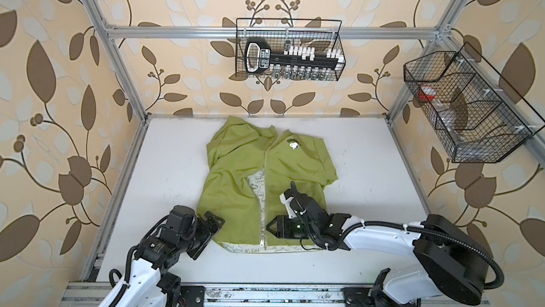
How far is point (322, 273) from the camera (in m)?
0.803
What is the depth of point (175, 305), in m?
0.686
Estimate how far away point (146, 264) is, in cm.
55.4
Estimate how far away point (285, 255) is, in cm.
84.4
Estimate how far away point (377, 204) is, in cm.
95.6
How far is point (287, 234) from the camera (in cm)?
76.0
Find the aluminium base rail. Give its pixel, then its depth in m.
(231, 303), 0.766 m
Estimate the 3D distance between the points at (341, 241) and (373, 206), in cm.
41.9
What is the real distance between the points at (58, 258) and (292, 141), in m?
0.821
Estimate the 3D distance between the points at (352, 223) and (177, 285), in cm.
46.8
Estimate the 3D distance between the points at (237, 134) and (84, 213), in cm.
60.8
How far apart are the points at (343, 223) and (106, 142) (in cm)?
88.1
